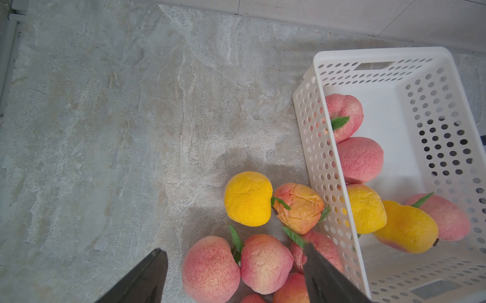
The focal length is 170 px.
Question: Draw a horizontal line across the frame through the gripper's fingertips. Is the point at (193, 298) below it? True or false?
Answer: True.

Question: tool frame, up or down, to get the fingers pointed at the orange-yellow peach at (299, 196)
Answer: down

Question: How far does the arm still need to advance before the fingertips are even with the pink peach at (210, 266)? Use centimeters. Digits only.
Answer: 5.6

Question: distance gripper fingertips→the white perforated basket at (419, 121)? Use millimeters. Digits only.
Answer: 419

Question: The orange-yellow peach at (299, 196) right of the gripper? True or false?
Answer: True.

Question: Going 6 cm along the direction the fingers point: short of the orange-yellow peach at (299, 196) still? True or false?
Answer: True.

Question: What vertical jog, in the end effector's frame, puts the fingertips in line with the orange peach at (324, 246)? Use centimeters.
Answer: down: 11.2

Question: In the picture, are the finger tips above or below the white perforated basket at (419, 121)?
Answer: Below.

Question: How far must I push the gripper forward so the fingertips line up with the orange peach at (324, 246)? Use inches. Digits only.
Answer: 3.4

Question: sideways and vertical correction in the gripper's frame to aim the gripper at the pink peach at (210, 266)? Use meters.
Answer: left: 0.031 / down: 0.102

